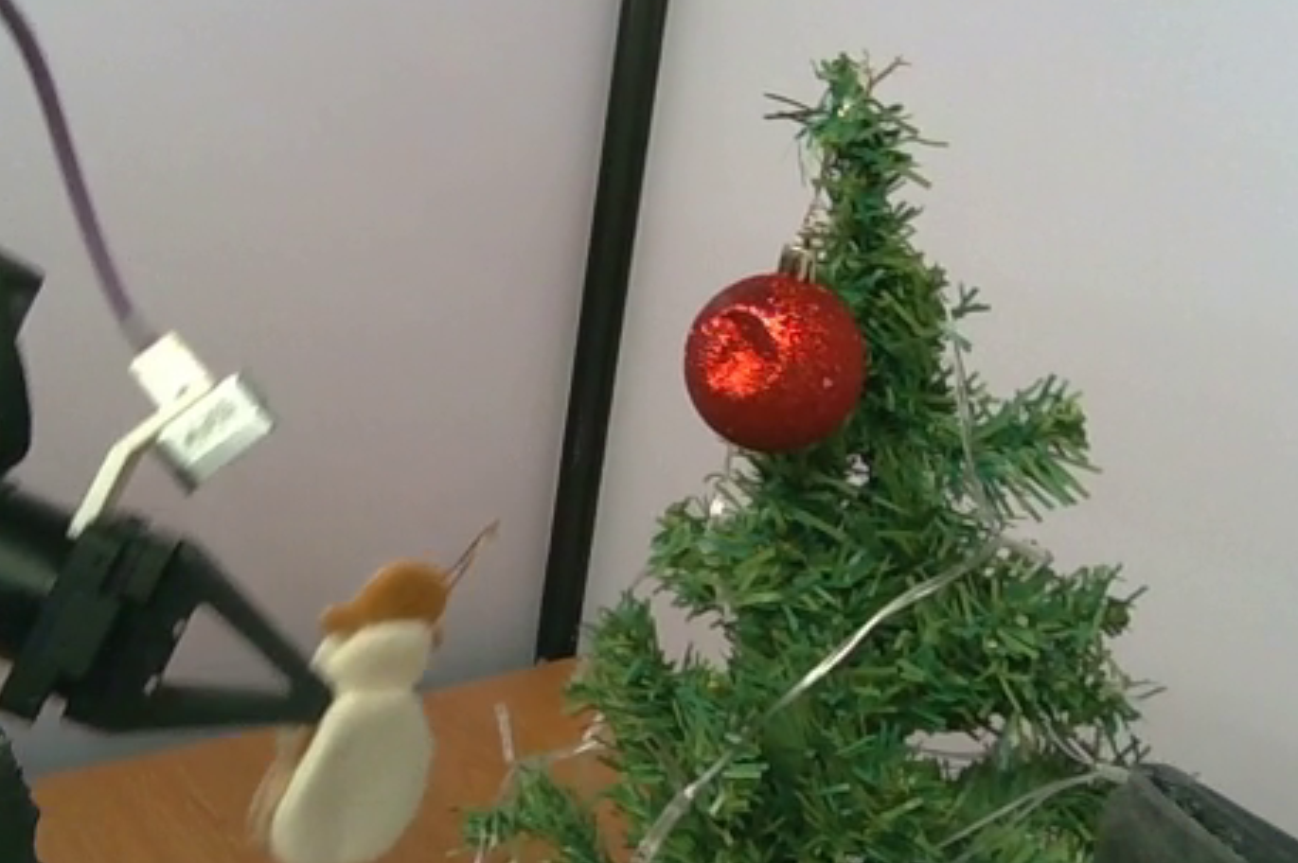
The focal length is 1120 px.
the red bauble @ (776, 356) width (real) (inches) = 1.8
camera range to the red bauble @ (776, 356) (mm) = 286
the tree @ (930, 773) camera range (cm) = 31.2
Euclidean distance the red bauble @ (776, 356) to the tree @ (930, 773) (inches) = 5.1
